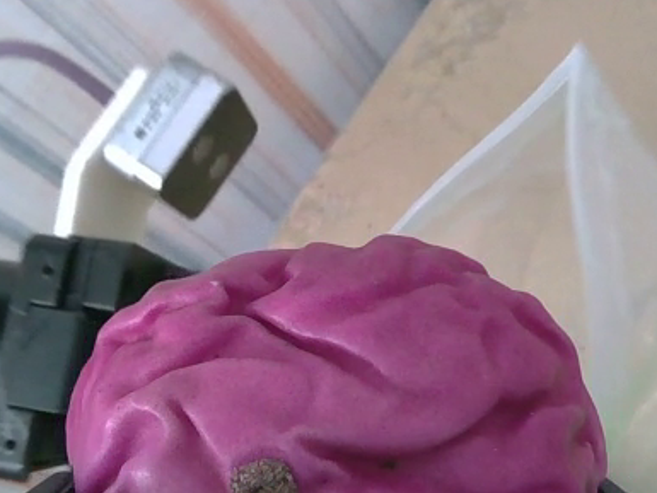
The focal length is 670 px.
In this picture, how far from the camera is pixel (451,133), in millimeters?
Approximately 675 millimeters.
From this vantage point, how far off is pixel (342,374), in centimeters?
8.5 centimeters from the camera.
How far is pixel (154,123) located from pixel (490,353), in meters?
About 0.141 meters apart.
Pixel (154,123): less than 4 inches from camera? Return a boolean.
false
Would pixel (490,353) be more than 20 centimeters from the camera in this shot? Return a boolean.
false
